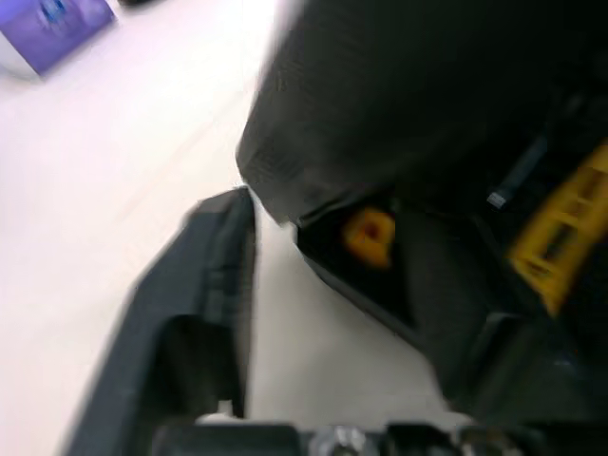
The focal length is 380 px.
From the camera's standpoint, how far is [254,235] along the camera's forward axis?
0.079m

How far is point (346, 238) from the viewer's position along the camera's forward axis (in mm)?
151

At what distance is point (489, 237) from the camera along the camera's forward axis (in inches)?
2.86

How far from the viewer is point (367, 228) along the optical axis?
0.149 metres

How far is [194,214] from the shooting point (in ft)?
0.255

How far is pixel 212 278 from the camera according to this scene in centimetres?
6.3

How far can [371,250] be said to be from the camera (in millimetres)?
143

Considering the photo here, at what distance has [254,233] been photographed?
0.080m

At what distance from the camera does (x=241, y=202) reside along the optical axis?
8.0cm
